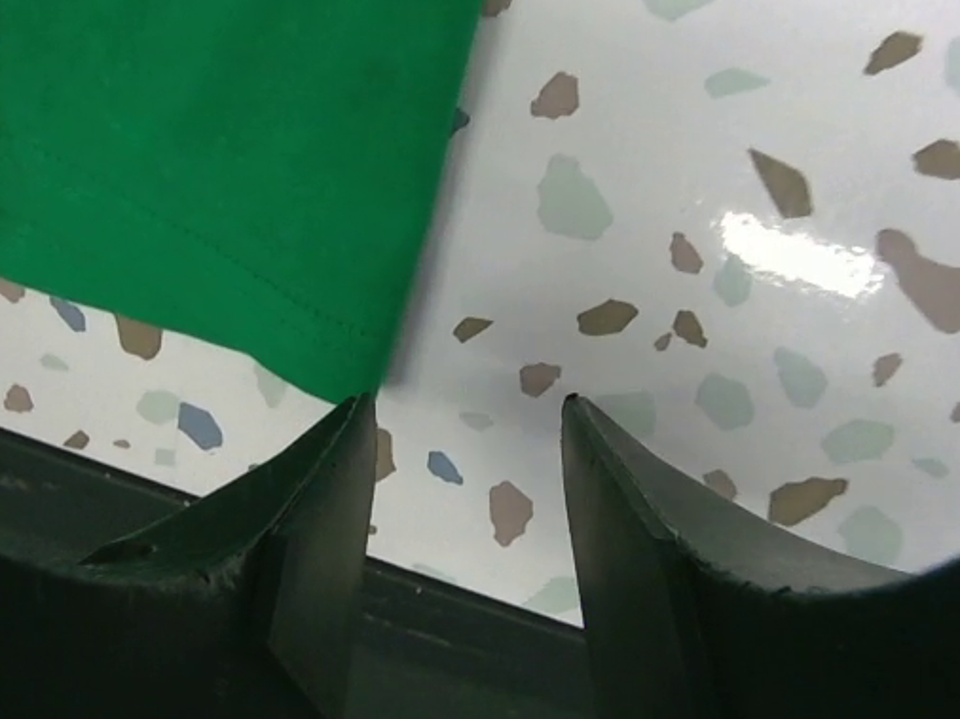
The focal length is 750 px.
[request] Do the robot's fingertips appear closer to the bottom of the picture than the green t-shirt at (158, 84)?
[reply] Yes.
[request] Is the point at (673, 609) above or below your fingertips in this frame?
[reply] The point at (673, 609) appears below the fingertips in the frame.
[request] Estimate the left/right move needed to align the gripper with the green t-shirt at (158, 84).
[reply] About 7.1 cm to the left.
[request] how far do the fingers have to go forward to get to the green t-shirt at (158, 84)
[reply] The green t-shirt at (158, 84) is 6.8 cm ahead.
